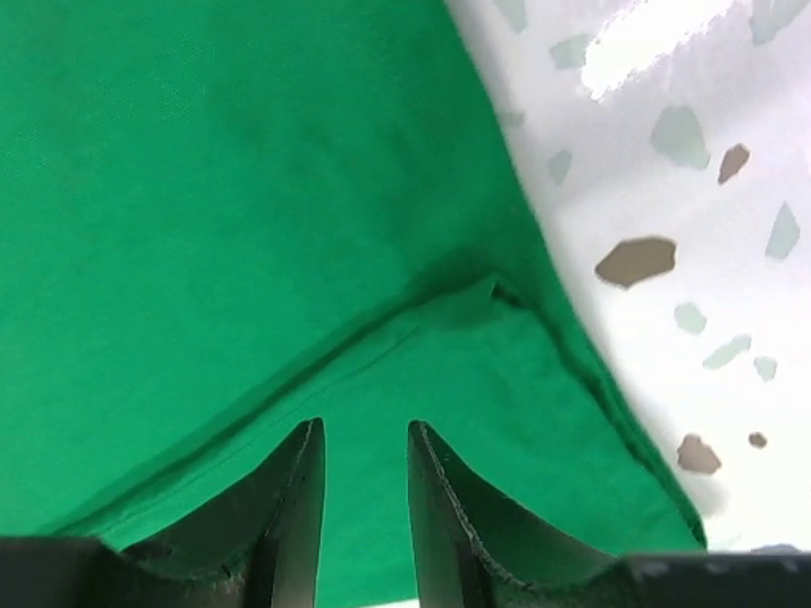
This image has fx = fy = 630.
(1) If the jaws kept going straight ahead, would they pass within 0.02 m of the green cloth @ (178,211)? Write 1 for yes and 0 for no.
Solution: 0
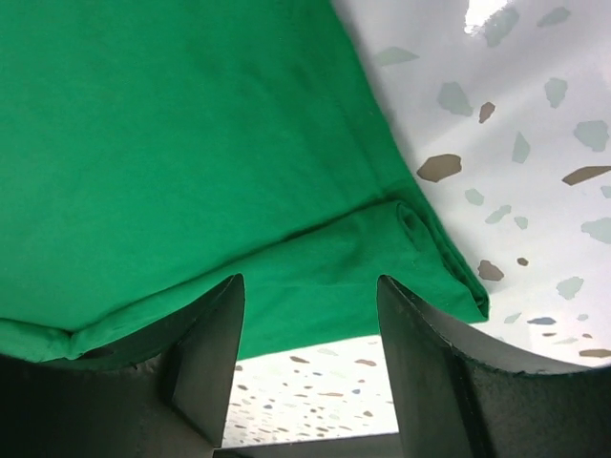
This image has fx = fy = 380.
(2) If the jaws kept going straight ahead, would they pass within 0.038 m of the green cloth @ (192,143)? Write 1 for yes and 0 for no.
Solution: 0
